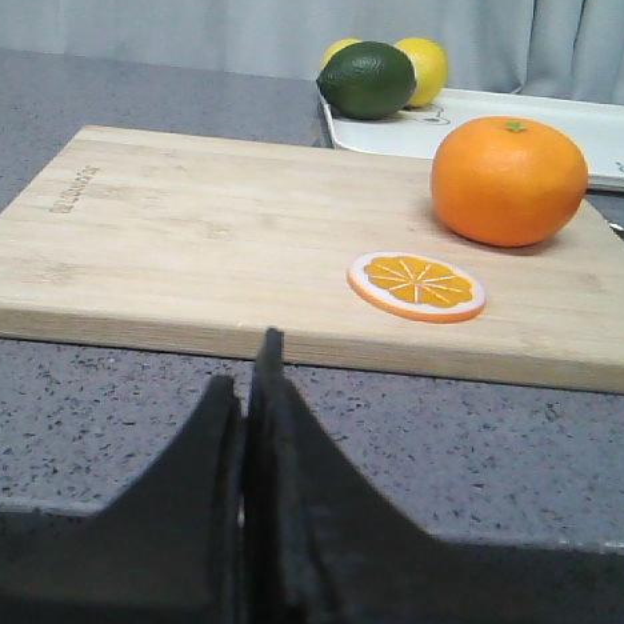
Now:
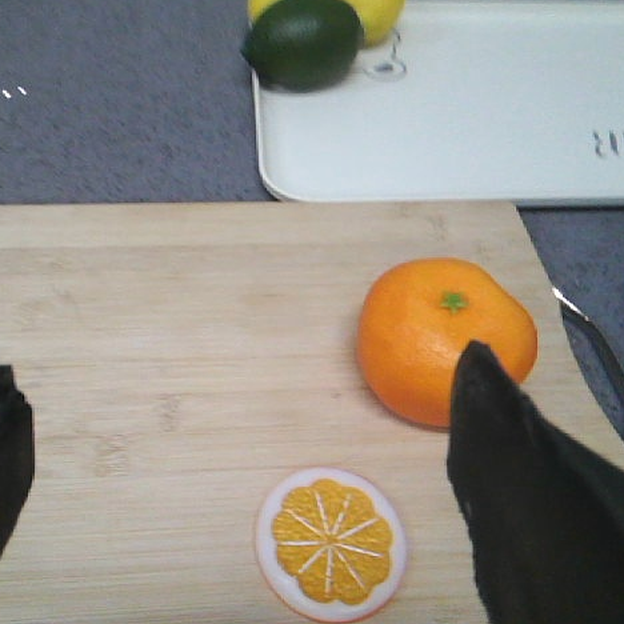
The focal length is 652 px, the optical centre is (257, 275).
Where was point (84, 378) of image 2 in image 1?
[196, 199]
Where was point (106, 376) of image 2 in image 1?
[214, 200]
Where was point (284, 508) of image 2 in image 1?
[373, 263]
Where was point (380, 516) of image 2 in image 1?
[459, 276]
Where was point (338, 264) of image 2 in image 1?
[405, 177]
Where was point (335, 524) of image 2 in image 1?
[419, 275]
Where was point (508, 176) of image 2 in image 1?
hidden
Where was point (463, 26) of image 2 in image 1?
[493, 111]
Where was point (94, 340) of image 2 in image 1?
[203, 186]
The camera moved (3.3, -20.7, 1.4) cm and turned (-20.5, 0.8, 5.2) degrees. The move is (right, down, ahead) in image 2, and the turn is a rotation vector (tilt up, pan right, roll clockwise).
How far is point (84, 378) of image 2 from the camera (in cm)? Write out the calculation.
Same point in image 1: (196, 199)
Lens distortion: small
Without the rotation = (196, 199) rotated by (20.5, -0.8, -5.2) degrees = (160, -52)
Shift in y = -52 - 378 = -430 px
Pixels from centre = -52 - 275 = -327 px
Depth = (focal length × move down - pixels from centre × move ahead) / shift = (652 × (-20.7) - (-327) × 1.4) / (-430) = (-13496.4 - (-457.8)) / (-430) = -13038.6 / (-430) = 30.3 cm
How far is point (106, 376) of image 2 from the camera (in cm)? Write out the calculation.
Same point in image 1: (214, 200)
Lens distortion: small
Without the rotation = (214, 200) rotated by (20.5, -0.8, -5.2) degrees = (180, -53)
Shift in y = -53 - 376 = -429 px
Pixels from centre = -53 - 275 = -328 px
Depth = (focal length × move down - pixels from centre × move ahead) / shift = (652 × (-20.7) - (-328) × 1.4) / (-429) = (-13496.4 - (-459.2)) / (-429) = -13037.2 / (-429) = 30.4 cm
